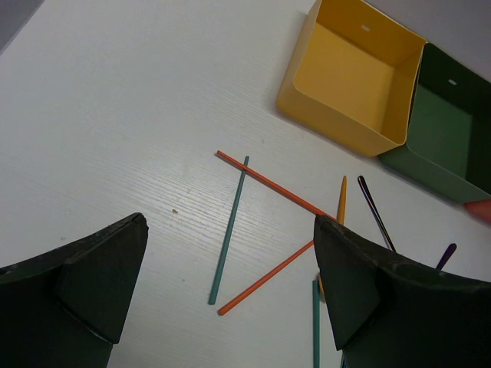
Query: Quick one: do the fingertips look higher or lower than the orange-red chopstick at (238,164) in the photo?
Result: The fingertips are lower in the photo.
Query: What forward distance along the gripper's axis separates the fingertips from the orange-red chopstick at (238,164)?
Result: About 0.186m along the axis.
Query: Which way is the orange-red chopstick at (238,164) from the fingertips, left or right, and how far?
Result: Maybe 0.002m to the right.
